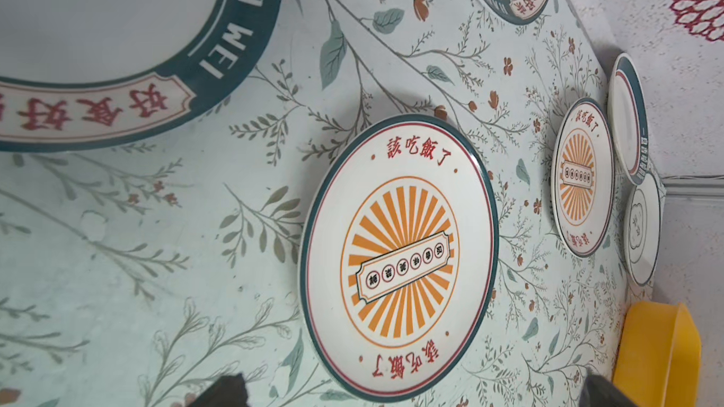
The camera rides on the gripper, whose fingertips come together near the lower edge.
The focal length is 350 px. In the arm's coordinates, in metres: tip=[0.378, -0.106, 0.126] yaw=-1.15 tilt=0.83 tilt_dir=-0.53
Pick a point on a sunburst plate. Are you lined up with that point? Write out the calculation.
Sunburst plate: pixel (399, 257)
Going straight down, the gripper lands at: (247, 291)
Offset right in the picture ≈ 0.101 m
Offset up in the picture ≈ 0.004 m
Picture right, in the arm's axes = (cos(yaw), sin(yaw)) = (cos(-1.15), sin(-1.15)) = (0.408, -0.913)
Picture up, in the arm's axes = (-sin(yaw), cos(yaw)) = (0.913, 0.408)
Move = offset right × picture right + offset up × picture up = 0.101 × (0.408, -0.913) + 0.004 × (0.913, 0.408) = (0.045, -0.091) m
New position = tip + move = (0.378, -0.106) + (0.045, -0.091) = (0.423, -0.197) m
Distance to move = √(0.045² + (-0.091)²) = 0.102 m
Lined up (within 0.02 m)? 0.102 ≥ 0.02, so no
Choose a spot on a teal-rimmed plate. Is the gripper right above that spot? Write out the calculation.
Teal-rimmed plate: pixel (240, 15)
Going straight down, the gripper lands at: (247, 291)
Offset right in the picture ≈ -0.006 m
Offset up in the picture ≈ 0.128 m
Picture right, in the arm's axes = (cos(yaw), sin(yaw)) = (cos(-1.15), sin(-1.15)) = (0.408, -0.913)
Picture up, in the arm's axes = (-sin(yaw), cos(yaw)) = (0.913, 0.408)
Move = offset right × picture right + offset up × picture up = -0.006 × (0.408, -0.913) + 0.128 × (0.913, 0.408) = (0.114, 0.058) m
New position = tip + move = (0.378, -0.106) + (0.114, 0.058) = (0.492, -0.048) m
Distance to move = √(0.114² + 0.058²) = 0.128 m
Lined up (within 0.02 m)? 0.128 ≥ 0.02, so no
